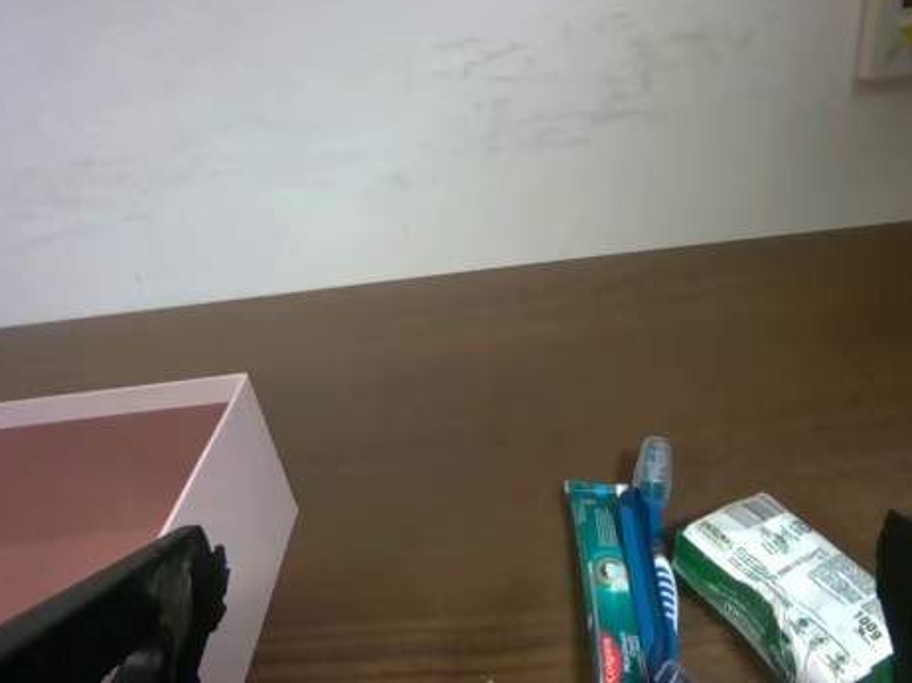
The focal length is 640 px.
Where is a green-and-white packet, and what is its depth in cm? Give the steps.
Position in the image: (792, 593)
Opposite edges: (749, 641), (840, 552)
Span in pixels = sqrt((840 - 749)^2 + (641 - 552)^2) = 127 px
Physical span ≈ 5.2 cm
Depth = focal length * physical span / span in pixels = 640 * 5.2 / 127 = 26.2 cm
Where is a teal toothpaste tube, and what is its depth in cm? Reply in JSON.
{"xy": [595, 496], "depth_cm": 32.8}
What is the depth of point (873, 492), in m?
0.326
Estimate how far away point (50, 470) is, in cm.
33.0
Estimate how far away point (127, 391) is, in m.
0.316
